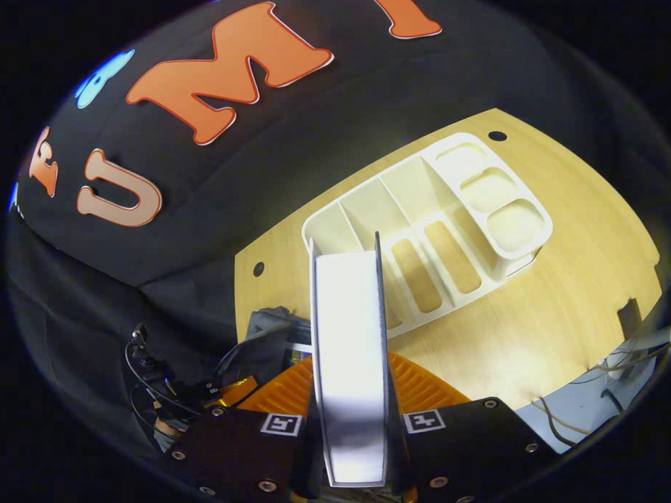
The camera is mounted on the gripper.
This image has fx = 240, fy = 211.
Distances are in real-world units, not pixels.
As the crow flies, the spot at <215, 276> to the spot at <229, 213> is 0.446 m.
In this image, the depth of the spot at <215, 276> is roughly 0.941 m.
Measured point to point, the spot at <148, 268> and the spot at <447, 402> are 1.034 m apart.
Seen from the camera, the spot at <300, 313> lies at a depth of 0.555 m.
The distance from the camera to the spot at <473, 191> comes out to 0.278 m.
The spot at <229, 213> is at a depth of 0.651 m.
Looking at the spot at <447, 402> and the spot at <260, 247>, what sits nearer the lens is the spot at <447, 402>.
